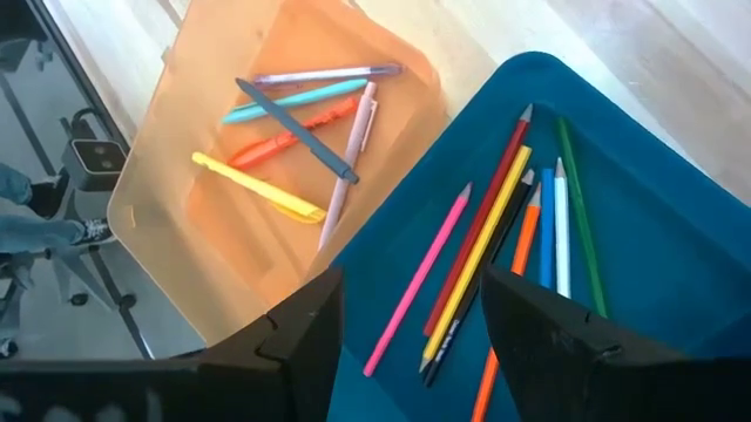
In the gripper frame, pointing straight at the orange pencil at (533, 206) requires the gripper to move down.
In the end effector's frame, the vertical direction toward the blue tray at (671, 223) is down.
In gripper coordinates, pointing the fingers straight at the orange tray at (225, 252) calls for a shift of 153 millimetres to the left and 106 millimetres down.
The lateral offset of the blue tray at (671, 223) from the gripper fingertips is 158 millimetres to the right.
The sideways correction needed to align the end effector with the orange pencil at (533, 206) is 88 millimetres to the right.
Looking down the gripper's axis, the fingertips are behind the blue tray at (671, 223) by 104 millimetres.
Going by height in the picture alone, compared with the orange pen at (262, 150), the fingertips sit lower.
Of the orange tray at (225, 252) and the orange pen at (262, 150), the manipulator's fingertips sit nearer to the orange pen.
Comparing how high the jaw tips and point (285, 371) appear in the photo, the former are higher.
